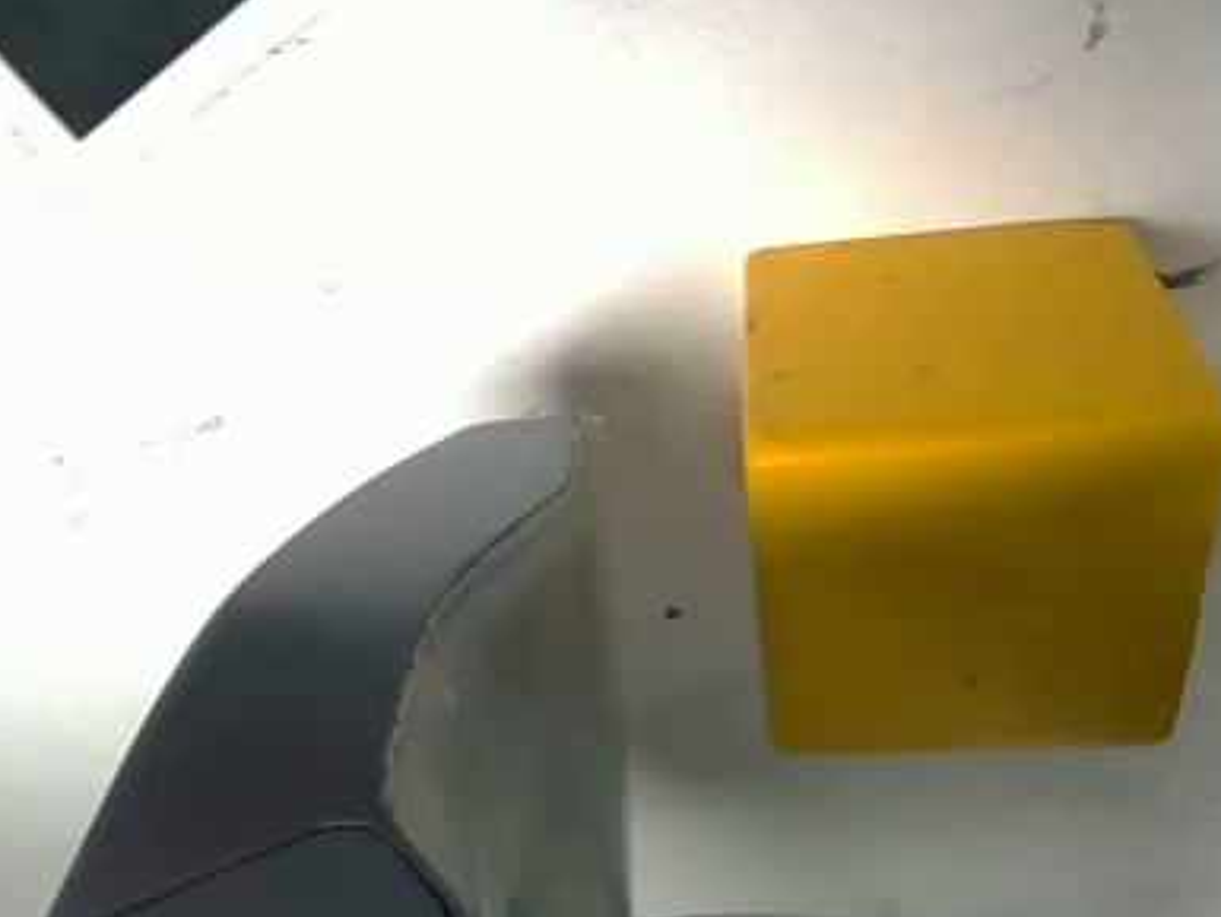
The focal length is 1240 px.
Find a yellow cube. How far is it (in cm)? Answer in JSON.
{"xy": [987, 417], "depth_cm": 10.4}
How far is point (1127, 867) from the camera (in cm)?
19.6
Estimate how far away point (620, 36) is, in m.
0.124
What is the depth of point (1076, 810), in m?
0.189
